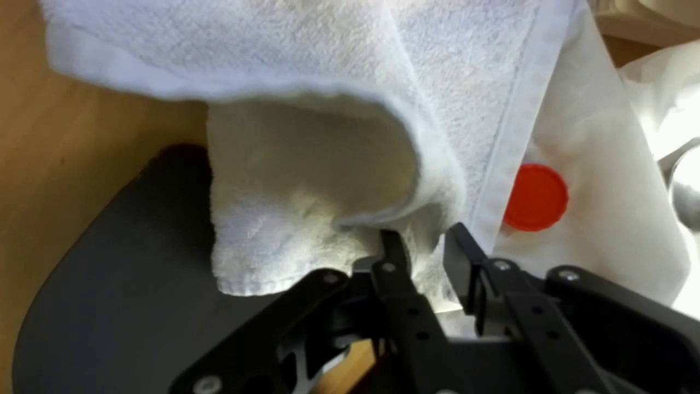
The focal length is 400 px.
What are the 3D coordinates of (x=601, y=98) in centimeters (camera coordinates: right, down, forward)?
(10.0, -4.0, 16.1)

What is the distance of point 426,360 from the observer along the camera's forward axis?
3.09 inches

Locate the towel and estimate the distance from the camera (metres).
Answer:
(328, 54), 0.135 metres

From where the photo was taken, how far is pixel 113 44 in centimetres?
12.1

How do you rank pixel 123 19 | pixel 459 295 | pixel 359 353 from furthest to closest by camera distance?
pixel 359 353
pixel 459 295
pixel 123 19

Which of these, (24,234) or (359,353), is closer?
(24,234)

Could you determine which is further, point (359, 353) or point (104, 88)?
point (359, 353)

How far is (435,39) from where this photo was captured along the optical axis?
0.161 metres

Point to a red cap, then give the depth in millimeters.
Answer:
(535, 197), 185 millimeters

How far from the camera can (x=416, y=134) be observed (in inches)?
5.32

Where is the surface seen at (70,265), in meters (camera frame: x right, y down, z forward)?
(-0.106, 0.025, 0.150)

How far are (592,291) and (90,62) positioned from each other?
0.161m

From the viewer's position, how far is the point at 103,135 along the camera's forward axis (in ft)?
0.540

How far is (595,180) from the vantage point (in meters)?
0.171

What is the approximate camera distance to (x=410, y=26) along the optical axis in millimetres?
158

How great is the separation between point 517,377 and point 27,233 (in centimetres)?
19.3

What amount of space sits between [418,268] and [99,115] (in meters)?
0.146

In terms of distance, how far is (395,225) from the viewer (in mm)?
156

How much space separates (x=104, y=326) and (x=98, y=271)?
22mm
